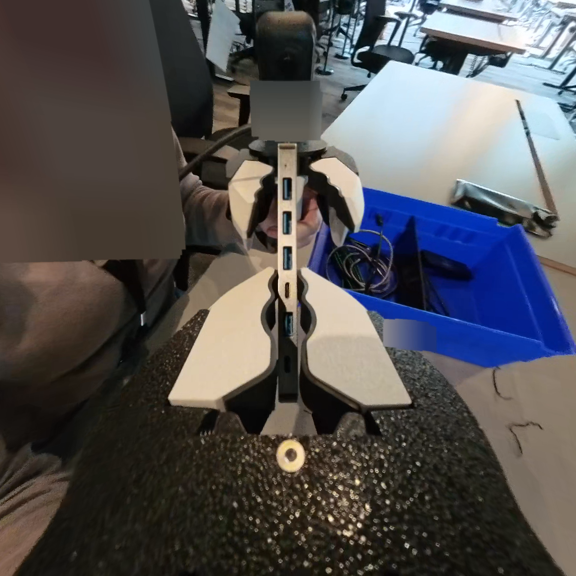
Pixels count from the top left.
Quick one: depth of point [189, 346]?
79 millimetres
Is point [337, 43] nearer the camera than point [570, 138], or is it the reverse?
point [570, 138]
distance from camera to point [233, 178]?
178 millimetres
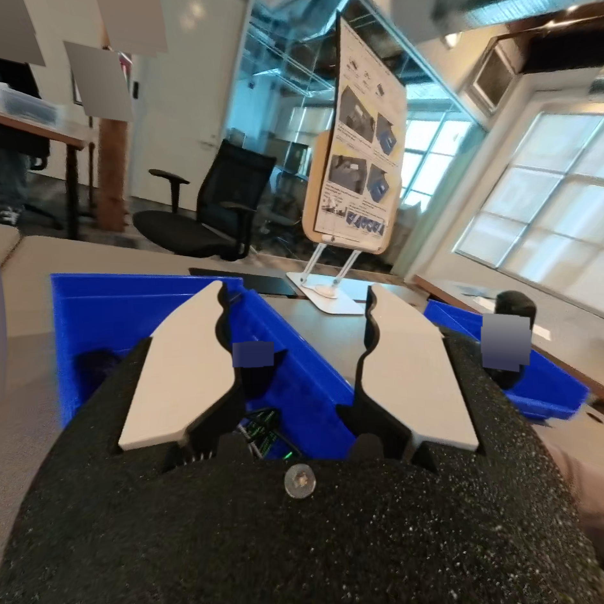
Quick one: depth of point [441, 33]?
2642 millimetres
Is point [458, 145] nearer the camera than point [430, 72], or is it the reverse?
point [430, 72]
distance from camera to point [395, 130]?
686 millimetres
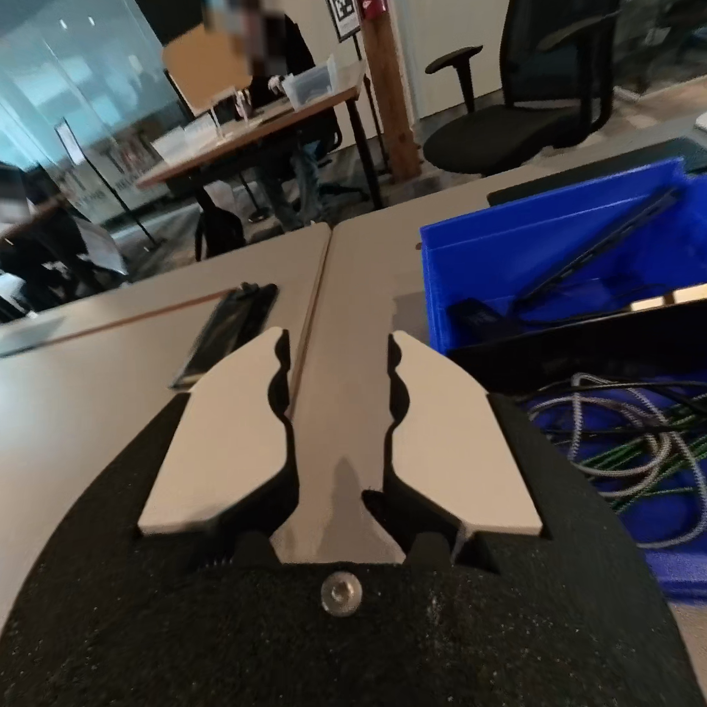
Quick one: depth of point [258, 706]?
38 millimetres
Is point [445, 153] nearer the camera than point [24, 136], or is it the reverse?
point [445, 153]
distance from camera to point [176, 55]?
1427 millimetres
